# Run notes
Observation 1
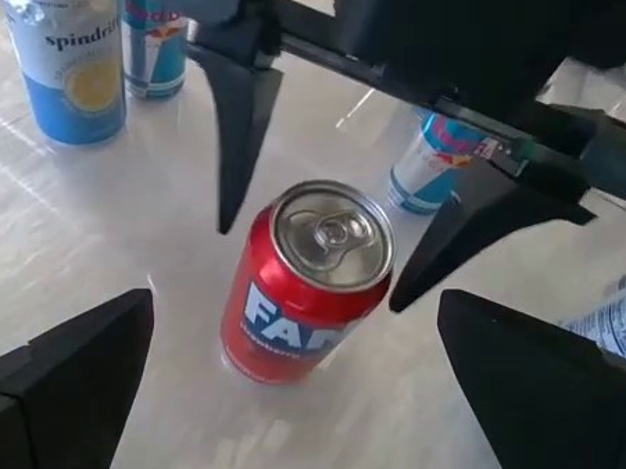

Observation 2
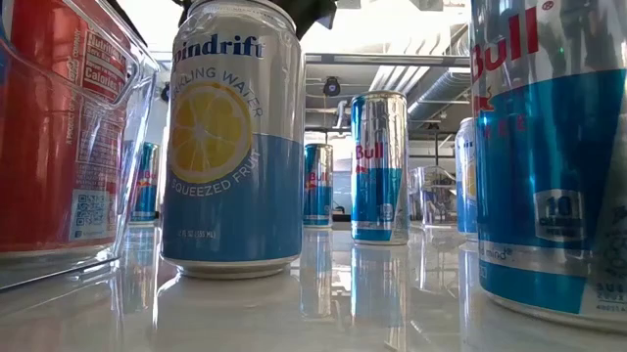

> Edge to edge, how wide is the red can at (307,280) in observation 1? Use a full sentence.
The estimated width of the red can at (307,280) in observation 1 is 6.0 centimeters.
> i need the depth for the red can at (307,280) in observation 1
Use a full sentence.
The red can at (307,280) in observation 1 appears at a camera distance of 17.5 centimeters.
